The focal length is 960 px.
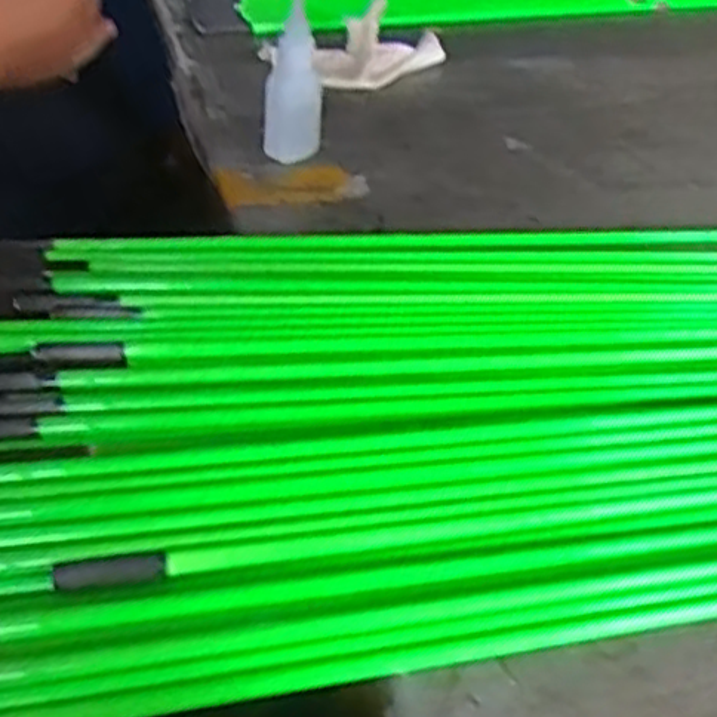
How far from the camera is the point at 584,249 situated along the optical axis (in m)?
0.534

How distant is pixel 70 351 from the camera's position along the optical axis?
417 mm

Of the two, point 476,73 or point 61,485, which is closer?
point 61,485

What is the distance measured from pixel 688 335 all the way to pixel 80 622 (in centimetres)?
31.4

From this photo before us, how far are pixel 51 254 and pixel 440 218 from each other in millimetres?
217

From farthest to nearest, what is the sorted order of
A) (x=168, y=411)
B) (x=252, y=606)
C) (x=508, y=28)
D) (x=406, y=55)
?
(x=508, y=28)
(x=406, y=55)
(x=168, y=411)
(x=252, y=606)

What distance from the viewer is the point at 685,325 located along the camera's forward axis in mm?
478

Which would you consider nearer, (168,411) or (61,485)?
(61,485)

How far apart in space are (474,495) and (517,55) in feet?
1.538

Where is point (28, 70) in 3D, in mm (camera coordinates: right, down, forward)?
(-201, -176, 587)

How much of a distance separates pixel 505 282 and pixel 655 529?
16.5cm

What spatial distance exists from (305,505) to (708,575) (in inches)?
6.09

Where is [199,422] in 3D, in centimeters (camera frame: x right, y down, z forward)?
(-6.5, 2.6, 39.1)

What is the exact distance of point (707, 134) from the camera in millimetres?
667

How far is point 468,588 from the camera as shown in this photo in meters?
0.342

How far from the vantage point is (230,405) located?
401 mm

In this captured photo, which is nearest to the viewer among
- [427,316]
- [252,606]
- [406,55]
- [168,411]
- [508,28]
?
[252,606]

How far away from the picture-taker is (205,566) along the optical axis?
335mm

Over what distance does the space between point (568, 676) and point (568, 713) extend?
0.048ft

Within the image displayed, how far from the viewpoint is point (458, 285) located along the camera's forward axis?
484 mm

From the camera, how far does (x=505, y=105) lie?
670mm

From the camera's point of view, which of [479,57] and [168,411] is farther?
[479,57]

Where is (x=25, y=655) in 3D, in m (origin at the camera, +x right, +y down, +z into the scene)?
(-0.106, 0.094, 0.303)
